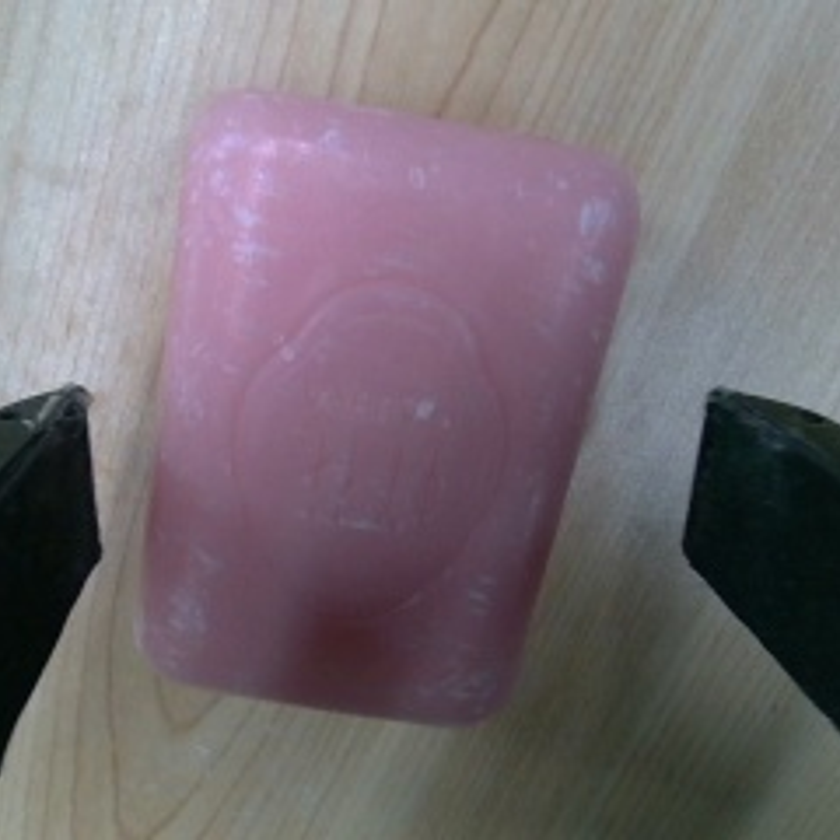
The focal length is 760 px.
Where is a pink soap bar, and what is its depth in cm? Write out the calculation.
Location: (404, 253)
Edge pixels: (166, 378), (577, 447)
Apparent size = sqrt((577 - 166)^2 + (447 - 378)^2) = 417 px
Physical size ≈ 4.4 cm
Distance from the camera = focal length * physical size / apparent size = 760 * 4.4 / 417 = 8.0 cm
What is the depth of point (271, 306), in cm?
7.5
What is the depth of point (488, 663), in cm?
9.6
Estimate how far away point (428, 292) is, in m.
0.078
